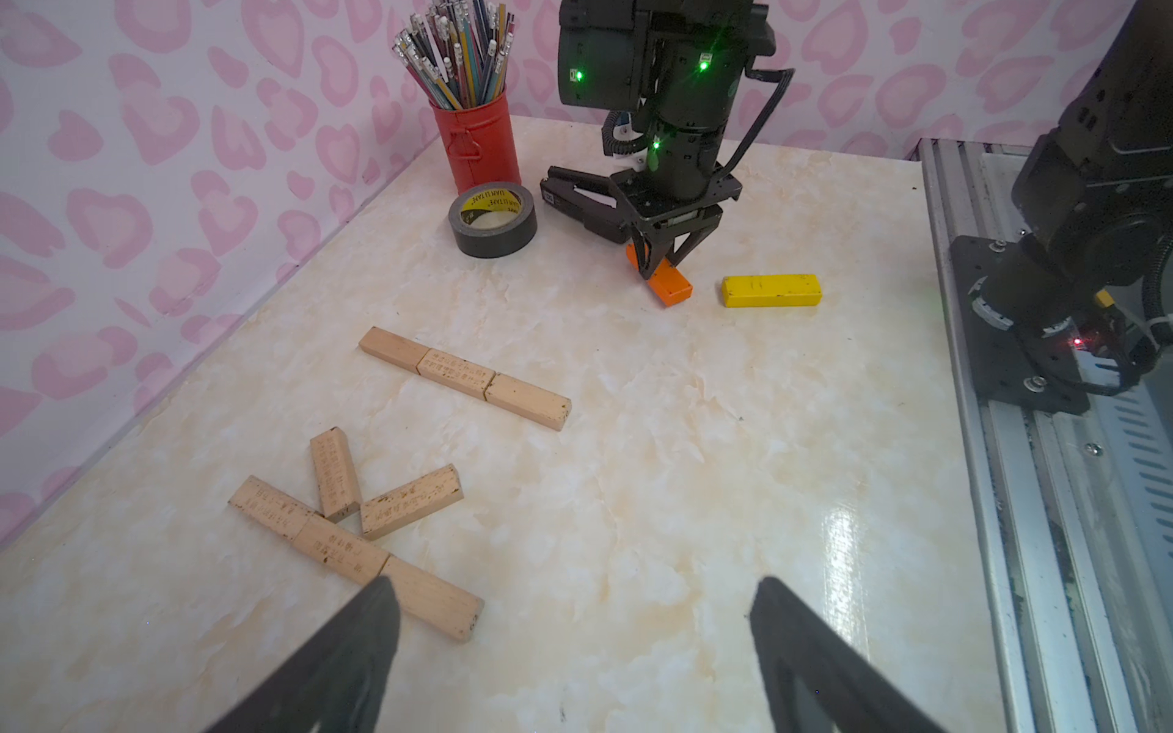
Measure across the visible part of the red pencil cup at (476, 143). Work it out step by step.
Real size ≈ 8.2 cm
Endpoints: (446, 150), (512, 137)
Size in the image = √((512 - 446)² + (150 - 137)²) = 67 px
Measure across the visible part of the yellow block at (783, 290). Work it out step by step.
Real size ≈ 9.5 cm
Endpoints: (722, 292), (820, 289)
Size in the image = √((820 - 722)² + (292 - 289)²) = 98 px
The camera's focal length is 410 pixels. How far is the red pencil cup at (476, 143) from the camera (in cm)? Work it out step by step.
Depth = focal length · real size / size in the image = 410 · 8.2 / 67 = 50.2 cm
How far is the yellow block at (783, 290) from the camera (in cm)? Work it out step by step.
Depth = focal length · real size / size in the image = 410 · 9.5 / 98 = 39.7 cm
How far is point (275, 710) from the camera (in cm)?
6.0
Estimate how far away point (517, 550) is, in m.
0.30
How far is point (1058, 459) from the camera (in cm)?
30.7
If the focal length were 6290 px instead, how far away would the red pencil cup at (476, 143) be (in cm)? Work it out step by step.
Depth = focal length · real size / size in the image = 6290 · 8.2 / 67 = 769.8 cm
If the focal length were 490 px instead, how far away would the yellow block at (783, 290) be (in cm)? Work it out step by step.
Depth = focal length · real size / size in the image = 490 · 9.5 / 98 = 47.5 cm
